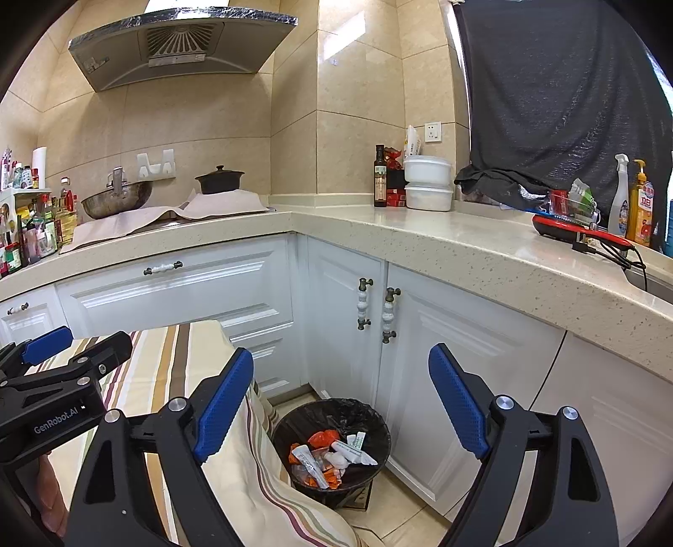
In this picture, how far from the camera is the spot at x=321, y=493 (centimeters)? around 38.4 cm
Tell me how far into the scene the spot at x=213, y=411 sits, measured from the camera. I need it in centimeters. around 7.6 cm
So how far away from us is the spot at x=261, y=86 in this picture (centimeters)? around 101.0 cm
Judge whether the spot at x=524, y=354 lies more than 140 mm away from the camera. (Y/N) Y
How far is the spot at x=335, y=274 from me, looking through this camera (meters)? around 0.652 m
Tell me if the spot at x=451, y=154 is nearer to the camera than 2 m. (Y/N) Y
